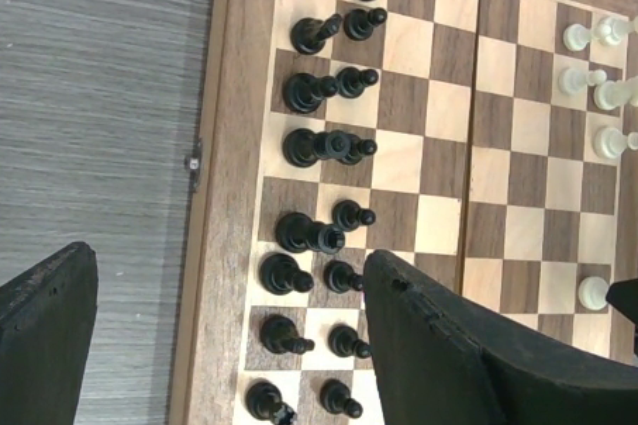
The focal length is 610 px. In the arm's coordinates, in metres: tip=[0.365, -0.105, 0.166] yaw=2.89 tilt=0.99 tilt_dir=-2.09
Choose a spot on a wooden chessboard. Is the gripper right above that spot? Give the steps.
Wooden chessboard: at (464, 55)
Going straight down, the gripper lands at: (114, 243)
Offset right in the picture ~ 0.182 m
Offset up in the picture ~ 0.099 m
Picture right, in the arm's axes = (cos(yaw), sin(yaw)) = (cos(2.89), sin(2.89)) = (-0.969, 0.249)
Picture up, in the arm's axes = (-sin(yaw), cos(yaw)) = (-0.249, -0.969)
Move = offset right * picture right + offset up * picture up = 0.182 * (-0.969, 0.249) + 0.099 * (-0.249, -0.969) = (-0.201, -0.051) m
Goal = tip + move = (0.365, -0.105) + (-0.201, -0.051) = (0.164, -0.156) m
Distance to move = sqrt((-0.201)**2 + (-0.051)**2) = 0.207 m
Lined up (within 0.02 m)? 0.207 >= 0.02, so no
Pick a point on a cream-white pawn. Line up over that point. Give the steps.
Cream-white pawn: at (613, 141)
Going straight down, the gripper lands at: (114, 243)
Offset right in the picture ~ 0.292 m
Offset up in the picture ~ 0.057 m
Picture right, in the arm's axes = (cos(yaw), sin(yaw)) = (cos(2.89), sin(2.89)) = (-0.969, 0.249)
Picture up, in the arm's axes = (-sin(yaw), cos(yaw)) = (-0.249, -0.969)
Move = offset right * picture right + offset up * picture up = 0.292 * (-0.969, 0.249) + 0.057 * (-0.249, -0.969) = (-0.297, 0.017) m
Goal = tip + move = (0.365, -0.105) + (-0.297, 0.017) = (0.068, -0.088) m
Distance to move = sqrt((-0.297)**2 + 0.017**2) = 0.297 m
Lined up before the move (within 0.02 m)? 0.297 >= 0.02, so no
